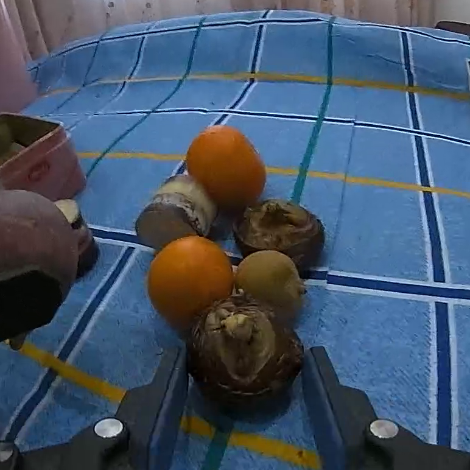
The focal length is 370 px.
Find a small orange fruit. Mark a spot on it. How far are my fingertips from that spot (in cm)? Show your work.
Where the fingertips would meet: at (245, 363), depth ~ 12.9 cm
Small orange fruit: at (226, 164), depth ~ 17.8 cm
Ahead = object depth - fingertip depth = 17.8 - 12.9 = 4.9 cm
Right of the fingertips ~ -0.9 cm
Down from the fingertips ~ -8.3 cm
Straight-line distance = sqrt(ahead**2 + right**2 + down**2) = sqrt(4.9**2 + (-0.9)**2 + (-8.3)**2) = 9.7 cm
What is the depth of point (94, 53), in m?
0.42
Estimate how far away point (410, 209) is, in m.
0.18
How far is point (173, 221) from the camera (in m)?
0.16
